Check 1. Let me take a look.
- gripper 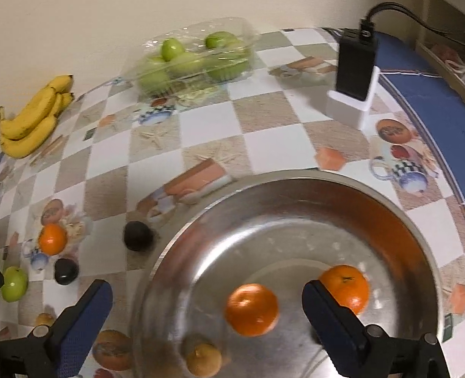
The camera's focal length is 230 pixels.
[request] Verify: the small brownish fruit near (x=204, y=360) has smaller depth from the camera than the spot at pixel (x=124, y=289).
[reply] Yes.
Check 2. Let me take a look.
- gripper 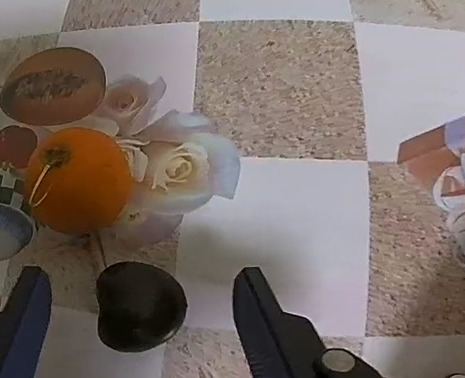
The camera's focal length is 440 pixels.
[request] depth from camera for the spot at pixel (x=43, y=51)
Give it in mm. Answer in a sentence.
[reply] Looking through the camera, the spot at pixel (x=43, y=51) is about 185 millimeters away.
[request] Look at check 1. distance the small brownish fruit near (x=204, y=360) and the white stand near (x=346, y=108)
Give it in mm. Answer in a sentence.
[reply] A string stretched from the small brownish fruit near (x=204, y=360) to the white stand near (x=346, y=108) would measure 265 millimeters.
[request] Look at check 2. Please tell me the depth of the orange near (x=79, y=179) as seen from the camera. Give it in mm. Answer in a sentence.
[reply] Looking through the camera, the orange near (x=79, y=179) is about 131 millimeters away.
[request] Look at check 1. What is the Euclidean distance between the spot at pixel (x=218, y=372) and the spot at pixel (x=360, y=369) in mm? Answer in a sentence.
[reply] The real-world distance between the spot at pixel (x=218, y=372) and the spot at pixel (x=360, y=369) is approximately 131 millimeters.
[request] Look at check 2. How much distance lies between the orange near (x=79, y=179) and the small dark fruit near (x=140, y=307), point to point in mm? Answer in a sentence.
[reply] The orange near (x=79, y=179) and the small dark fruit near (x=140, y=307) sit about 44 millimeters from each other.
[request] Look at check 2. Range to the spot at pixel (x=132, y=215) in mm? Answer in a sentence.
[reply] Seen from the camera, the spot at pixel (x=132, y=215) lies at a depth of 157 millimeters.
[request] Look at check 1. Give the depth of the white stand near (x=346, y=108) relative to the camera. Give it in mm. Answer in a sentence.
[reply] The camera sees the white stand near (x=346, y=108) at a depth of 218 millimeters.
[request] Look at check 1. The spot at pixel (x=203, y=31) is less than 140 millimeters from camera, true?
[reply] No.
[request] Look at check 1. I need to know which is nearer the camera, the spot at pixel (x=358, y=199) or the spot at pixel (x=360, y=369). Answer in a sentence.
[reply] Of the spot at pixel (x=358, y=199) and the spot at pixel (x=360, y=369), the one in front from the camera's view is the spot at pixel (x=360, y=369).
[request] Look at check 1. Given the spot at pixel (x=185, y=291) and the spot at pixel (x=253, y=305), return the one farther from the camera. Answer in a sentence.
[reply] Comparing how far the spot at pixel (x=185, y=291) and the spot at pixel (x=253, y=305) are from the camera, the farther is the spot at pixel (x=185, y=291).
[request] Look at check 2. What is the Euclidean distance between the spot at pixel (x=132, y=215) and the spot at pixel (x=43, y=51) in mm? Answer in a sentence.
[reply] The direct distance between the spot at pixel (x=132, y=215) and the spot at pixel (x=43, y=51) works out to 95 millimeters.
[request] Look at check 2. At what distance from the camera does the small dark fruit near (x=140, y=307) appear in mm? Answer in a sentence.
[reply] The distance between the lens and the small dark fruit near (x=140, y=307) is 126 millimeters.
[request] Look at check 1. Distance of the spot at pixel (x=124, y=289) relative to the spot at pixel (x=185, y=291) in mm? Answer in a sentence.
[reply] In the real scene, the spot at pixel (x=185, y=291) and the spot at pixel (x=124, y=289) are separated by 64 millimeters, point to point.
